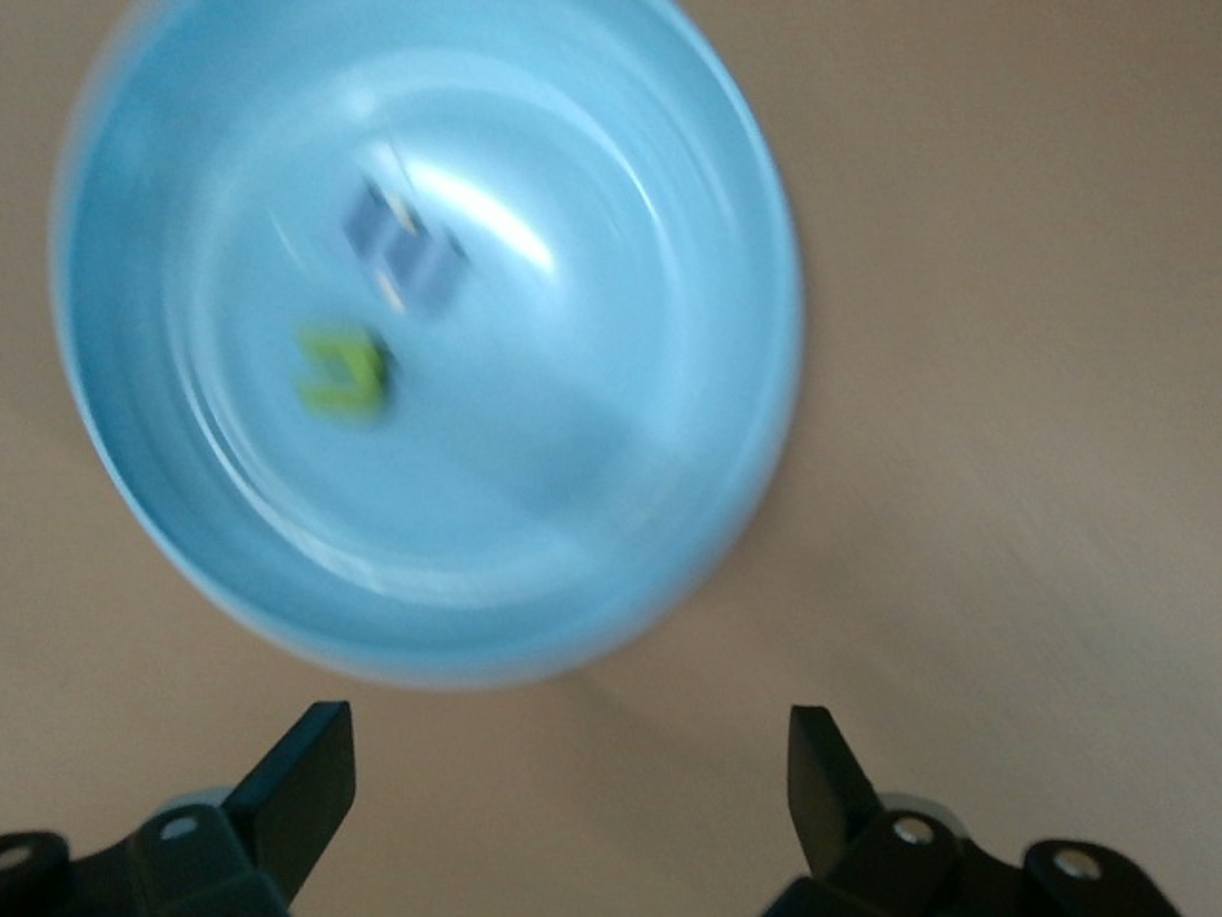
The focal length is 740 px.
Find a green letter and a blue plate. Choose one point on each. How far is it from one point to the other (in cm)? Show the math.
Green letter: pixel (344, 369), depth ≈ 21.2 cm
Blue plate: pixel (573, 535), depth ≈ 21.2 cm
Gap across the image ≈ 8.1 cm
Depth gap = 21.2 - 21.2 = 0.0 cm
Straight-line distance = sqrt(gap across the image^2 + depth gap^2) = sqrt(8.1^2 + 0.0^2) = 8.1 cm
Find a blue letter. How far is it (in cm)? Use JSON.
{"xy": [401, 239], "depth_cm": 20.4}
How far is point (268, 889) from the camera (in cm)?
8.5
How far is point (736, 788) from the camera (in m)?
0.23
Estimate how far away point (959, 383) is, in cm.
20.5
